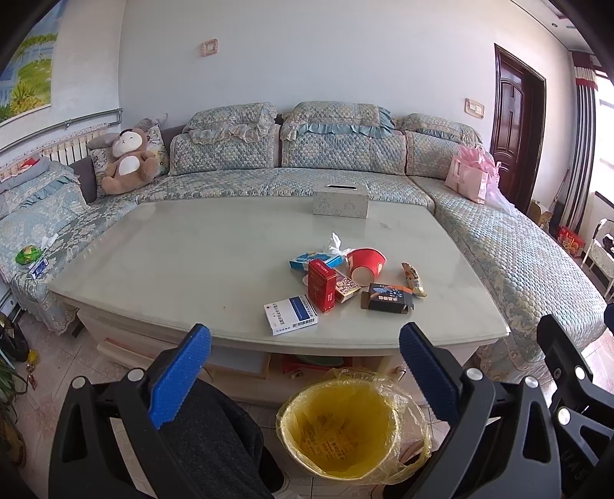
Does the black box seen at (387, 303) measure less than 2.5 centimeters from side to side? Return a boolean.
False

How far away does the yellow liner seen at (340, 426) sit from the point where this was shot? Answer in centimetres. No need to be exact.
56 centimeters

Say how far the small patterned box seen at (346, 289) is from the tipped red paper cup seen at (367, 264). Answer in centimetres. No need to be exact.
7 centimeters

